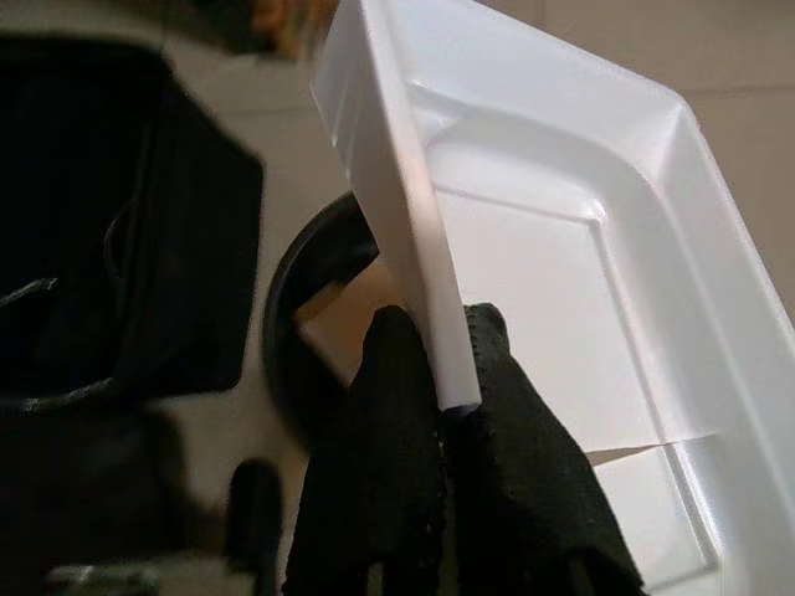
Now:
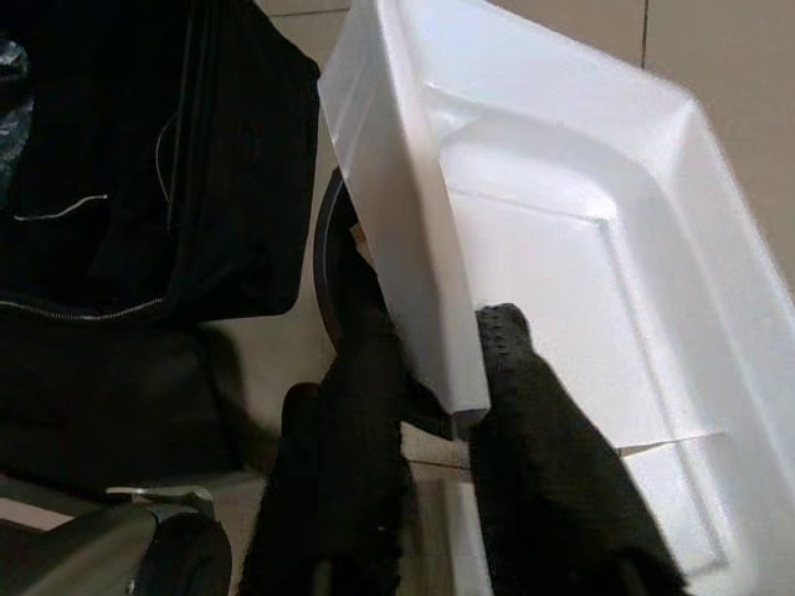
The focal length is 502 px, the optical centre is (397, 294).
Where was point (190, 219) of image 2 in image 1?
[141, 302]
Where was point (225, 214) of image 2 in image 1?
[174, 296]
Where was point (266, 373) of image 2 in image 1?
[209, 452]
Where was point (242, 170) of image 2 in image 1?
[191, 255]
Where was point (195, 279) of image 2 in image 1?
[143, 360]
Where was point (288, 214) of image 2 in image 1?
[234, 294]
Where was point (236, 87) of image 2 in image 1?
[187, 181]
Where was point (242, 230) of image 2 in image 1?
[190, 311]
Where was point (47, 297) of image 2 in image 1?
out of view
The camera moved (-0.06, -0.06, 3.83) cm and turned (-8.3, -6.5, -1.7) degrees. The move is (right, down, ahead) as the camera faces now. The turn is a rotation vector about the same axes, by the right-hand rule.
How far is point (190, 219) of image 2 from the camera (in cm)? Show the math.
Same point in image 1: (141, 302)
Lens distortion: small
Corrected for the turn = (141, 302) rotated by (8.3, 6.5, 1.7) degrees = (208, 224)
Disparity in x = 208 - 190 = 18 px
Pixels from centre = 208 - 397 = -189 px
Depth = (focal length · move right - pixels from centre · move ahead) / disparity = (502 · (-0.06) - (-189) · 3.83) / 18 = (-30.12 - (-723.87)) / 18 = 693.75 / 18 = 38.5 cm
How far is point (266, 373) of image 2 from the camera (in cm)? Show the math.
Same point in image 1: (209, 452)
Lens distortion: small
Corrected for the turn = (209, 452) rotated by (8.3, 6.5, 1.7) degrees = (273, 367)
Disparity in x = 273 - 266 = 7 px, too small to triangulate
Depth by eye ≈ 61.9 cm
